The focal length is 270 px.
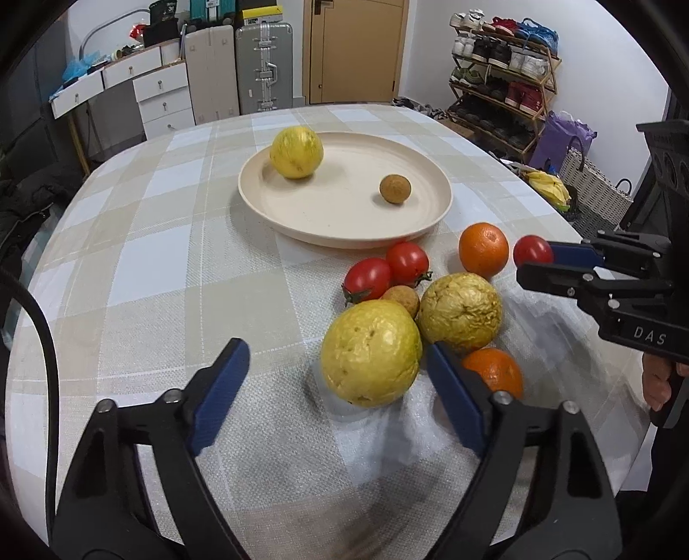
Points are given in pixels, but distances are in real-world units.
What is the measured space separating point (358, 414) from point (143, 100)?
2.047 metres

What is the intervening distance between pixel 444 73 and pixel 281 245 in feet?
7.988

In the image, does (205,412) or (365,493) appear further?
(365,493)

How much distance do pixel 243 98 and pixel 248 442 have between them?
1917 mm

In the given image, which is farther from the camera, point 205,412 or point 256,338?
point 256,338

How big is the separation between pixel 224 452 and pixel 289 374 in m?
0.065

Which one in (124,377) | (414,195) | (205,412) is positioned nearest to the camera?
(205,412)

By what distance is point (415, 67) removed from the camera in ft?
6.425

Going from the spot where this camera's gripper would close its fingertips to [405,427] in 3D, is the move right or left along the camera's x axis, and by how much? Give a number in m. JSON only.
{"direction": "right", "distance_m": 0.039}

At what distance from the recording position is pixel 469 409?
0.219 feet

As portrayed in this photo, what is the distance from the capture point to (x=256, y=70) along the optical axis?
4.299 ft

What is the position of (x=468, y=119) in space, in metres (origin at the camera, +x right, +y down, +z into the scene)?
(0.907, -1.048, 1.458)

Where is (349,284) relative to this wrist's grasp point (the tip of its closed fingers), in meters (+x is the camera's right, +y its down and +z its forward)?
(0.008, -0.025, 0.043)

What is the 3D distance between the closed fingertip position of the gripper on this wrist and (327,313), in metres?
0.051

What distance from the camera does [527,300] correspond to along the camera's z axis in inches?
7.55

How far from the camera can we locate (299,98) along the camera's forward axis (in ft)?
6.754

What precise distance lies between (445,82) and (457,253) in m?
2.359

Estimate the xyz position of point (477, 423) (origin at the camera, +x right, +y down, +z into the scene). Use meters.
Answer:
(0.041, 0.045, 0.060)

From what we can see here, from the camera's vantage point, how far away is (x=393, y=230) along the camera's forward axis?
23.2 cm

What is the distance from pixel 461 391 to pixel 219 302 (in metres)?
0.167

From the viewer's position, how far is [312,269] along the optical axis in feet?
0.674

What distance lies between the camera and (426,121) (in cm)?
50.8

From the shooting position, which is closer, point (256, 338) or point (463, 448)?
point (463, 448)

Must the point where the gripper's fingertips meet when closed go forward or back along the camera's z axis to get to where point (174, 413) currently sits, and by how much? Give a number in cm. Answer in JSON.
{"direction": "back", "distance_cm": 7.2}

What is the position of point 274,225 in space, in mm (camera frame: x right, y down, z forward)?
(-49, -35, 200)

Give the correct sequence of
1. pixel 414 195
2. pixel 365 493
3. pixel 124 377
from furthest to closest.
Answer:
pixel 414 195 → pixel 124 377 → pixel 365 493

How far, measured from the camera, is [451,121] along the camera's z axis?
1.605 metres
